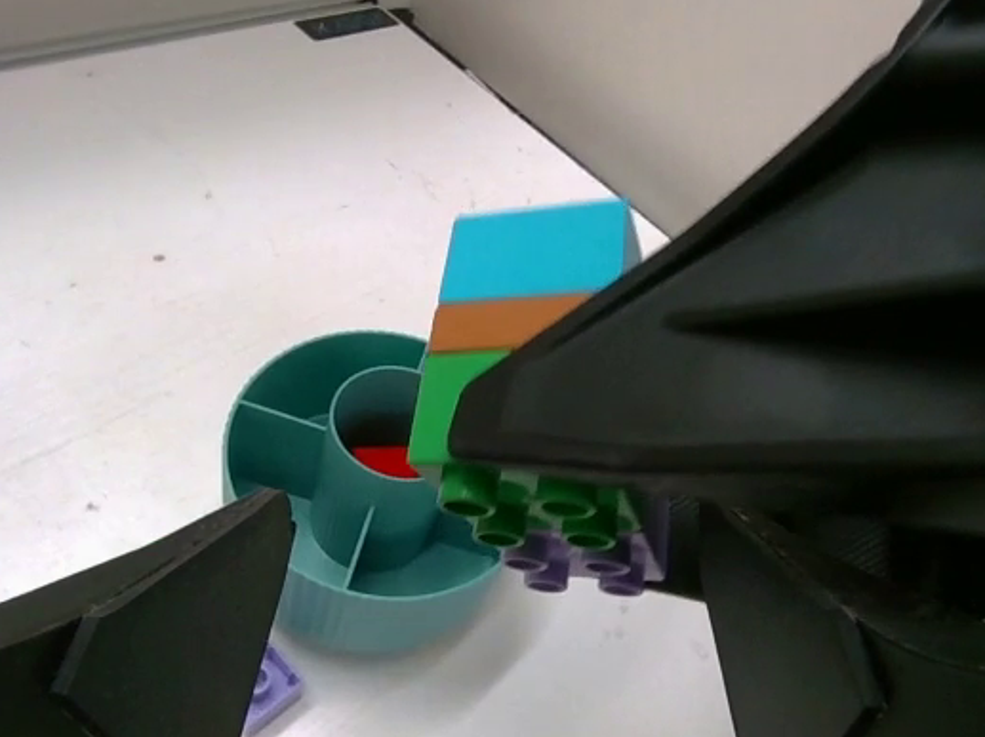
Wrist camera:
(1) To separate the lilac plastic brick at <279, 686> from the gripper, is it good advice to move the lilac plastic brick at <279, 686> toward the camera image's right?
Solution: no
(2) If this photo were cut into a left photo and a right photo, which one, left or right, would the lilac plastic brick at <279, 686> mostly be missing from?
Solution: right
